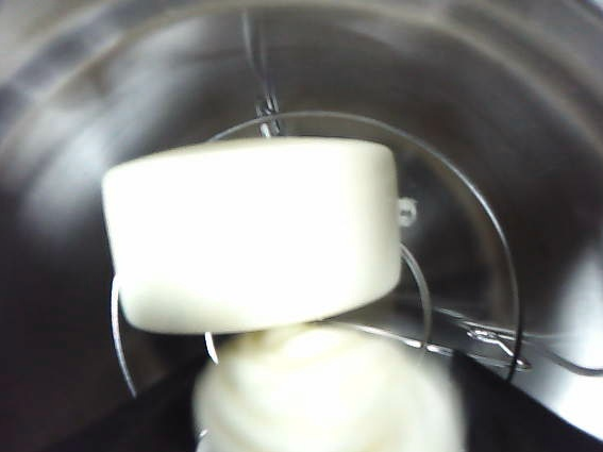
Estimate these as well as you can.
Tell me the actual length of the smooth cream bun @ x=249, y=235. I need it in centimetres. Answer in a sentence. Answer: It's 5.9 centimetres long.
Determine the physical width of the smooth cream bun @ x=249, y=235. I need it in centimetres. Tell me briefly. Answer: About 3.4 centimetres across.
How far from the ridged swirl bun @ x=328, y=427 is the smooth cream bun @ x=249, y=235, in centimetres? Tell me briefly. Answer: approx 4.4 centimetres
